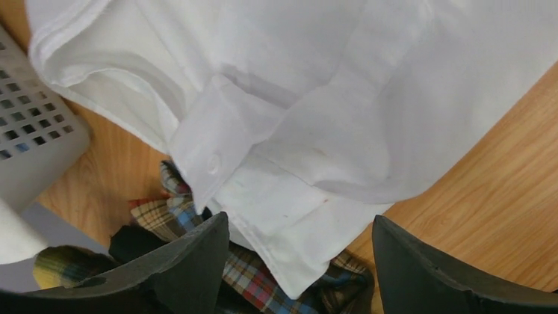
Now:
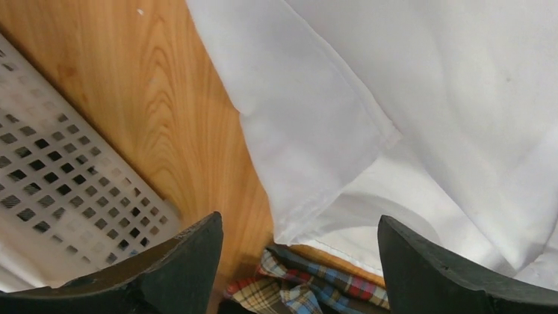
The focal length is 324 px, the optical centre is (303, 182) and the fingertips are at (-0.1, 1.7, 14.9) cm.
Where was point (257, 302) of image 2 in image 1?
[153, 219]
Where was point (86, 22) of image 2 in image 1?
out of view
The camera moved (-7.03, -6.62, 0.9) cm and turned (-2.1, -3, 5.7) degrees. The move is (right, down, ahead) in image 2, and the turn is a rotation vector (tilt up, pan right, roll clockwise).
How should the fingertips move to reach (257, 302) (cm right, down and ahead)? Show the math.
Match in image 1: (153, 219)
Lens distortion: small
Without the rotation = (153, 219) rotated by (2.1, 3, -5.7) degrees = (177, 220)
Parallax in y = 220 − 302 = -82 px
Pixels from centre = 220 − 182 = 38 px
Depth = (focal length × move down − pixels from centre × move ahead) / parallax = (324 × (-6.62) − 38 × 0.9) / (-82) = (-2144.88 − 34.2) / (-82) = -2179.08 / (-82) = 26.6 cm
Right of the camera = (x − centre x) × depth / focal length = (257 − 303) × 26.6 / 324 = -3.8 cm
Down from the camera = (y − centre y) × depth / focal length = (302 − 182) × 26.6 / 324 = 9.9 cm
From the fingertips = (right, down, depth) − fingertips = (-3.8, 9.9, 26.6) − (-0.1, 1.7, 14.9) = (-3.7, 8.2, 11.7) cm
If I closed now, would that point be between the fingertips? no
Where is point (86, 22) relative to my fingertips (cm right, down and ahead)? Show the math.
Match in image 1: out of view, so can't triangulate
Depth ≈ 20.0 cm
Right of the camera ≈ -13.6 cm
Down from the camera ≈ -10.0 cm
From the fingertips = (right, down, depth) − fingertips = (-13.6, -10.0, 20.0) − (-0.1, 1.7, 14.9) = (-13.5, -11.7, 5.1) cm
If I closed now, would that point be between the fingertips? no
